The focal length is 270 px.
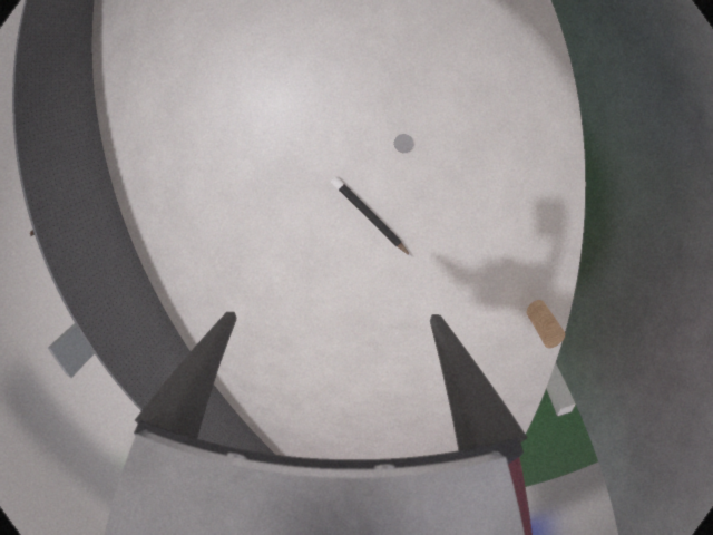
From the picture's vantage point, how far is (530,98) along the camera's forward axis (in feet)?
0.709

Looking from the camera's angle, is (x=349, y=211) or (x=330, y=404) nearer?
(x=349, y=211)

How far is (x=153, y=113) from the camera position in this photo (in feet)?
0.906

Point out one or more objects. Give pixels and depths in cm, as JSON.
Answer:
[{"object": "coin", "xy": [403, 143], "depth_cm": 26.7}, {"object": "pen", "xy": [369, 214], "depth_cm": 30.2}, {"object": "cylinder", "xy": [545, 323], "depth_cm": 28.7}]

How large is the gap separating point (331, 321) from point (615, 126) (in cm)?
72.5

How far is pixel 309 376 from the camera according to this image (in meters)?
0.464

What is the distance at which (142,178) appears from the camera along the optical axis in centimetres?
32.9

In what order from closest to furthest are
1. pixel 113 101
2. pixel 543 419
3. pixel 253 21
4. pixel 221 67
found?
pixel 253 21 < pixel 221 67 < pixel 113 101 < pixel 543 419

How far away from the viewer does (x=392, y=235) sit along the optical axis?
310mm

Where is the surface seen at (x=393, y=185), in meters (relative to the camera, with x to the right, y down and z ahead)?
(0.043, -0.093, 0.292)

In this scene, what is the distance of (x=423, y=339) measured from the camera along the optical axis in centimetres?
38.6

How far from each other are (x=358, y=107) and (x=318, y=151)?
68mm

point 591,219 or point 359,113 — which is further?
point 591,219

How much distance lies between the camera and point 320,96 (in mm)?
255

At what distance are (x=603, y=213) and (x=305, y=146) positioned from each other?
2.324 feet

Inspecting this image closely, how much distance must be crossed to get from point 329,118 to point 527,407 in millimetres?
645

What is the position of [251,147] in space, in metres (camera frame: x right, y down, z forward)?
(-0.131, -0.149, 0.292)

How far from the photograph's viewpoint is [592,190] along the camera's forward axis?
49.0cm
